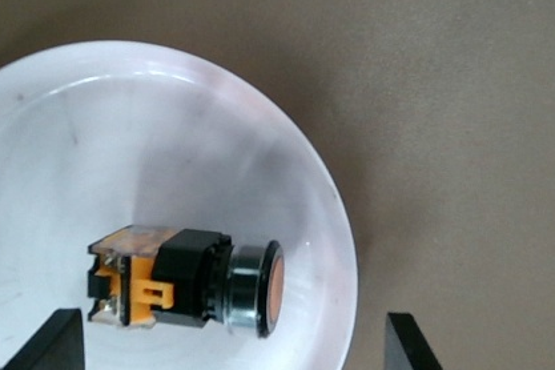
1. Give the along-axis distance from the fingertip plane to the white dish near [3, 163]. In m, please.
~0.058 m.
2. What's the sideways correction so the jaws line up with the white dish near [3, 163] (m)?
Left by 0.102 m.
